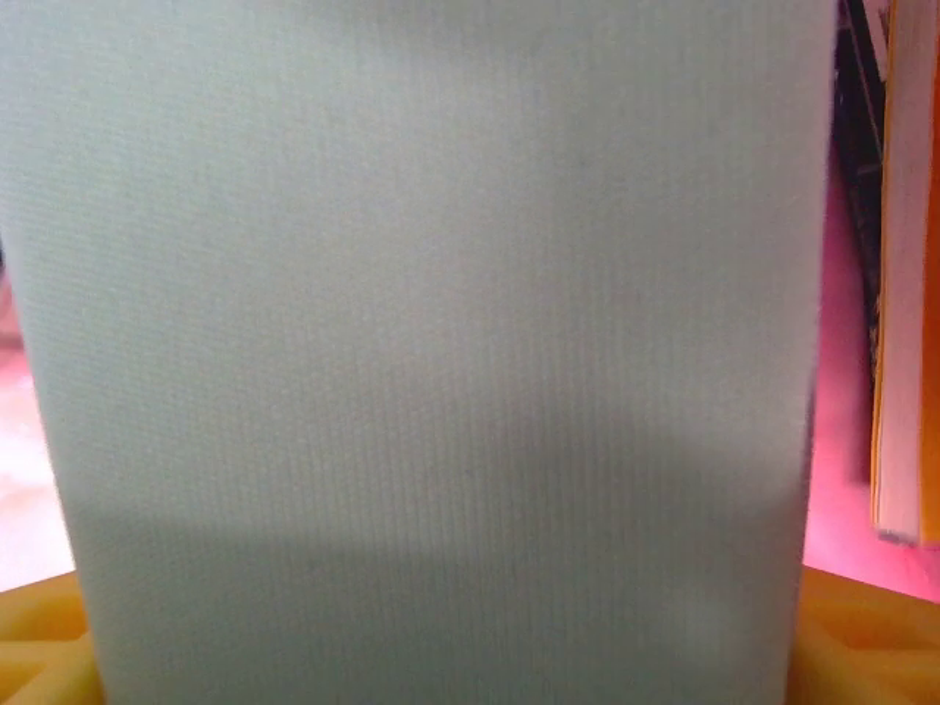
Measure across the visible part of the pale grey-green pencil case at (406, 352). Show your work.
Real size: about 7.9 cm
Endpoints: (28, 352), (814, 352)
Apparent size = 814 - 28 = 786 px
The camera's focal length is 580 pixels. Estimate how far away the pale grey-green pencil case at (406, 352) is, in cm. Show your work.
Depth = focal length * real size / apparent size = 580 * 7.9 / 786 = 5.8 cm
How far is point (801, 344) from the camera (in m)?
0.056
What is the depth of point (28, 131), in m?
0.054
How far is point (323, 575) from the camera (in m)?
0.063
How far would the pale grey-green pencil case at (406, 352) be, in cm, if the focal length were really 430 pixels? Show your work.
Depth = focal length * real size / apparent size = 430 * 7.9 / 786 = 4.3 cm
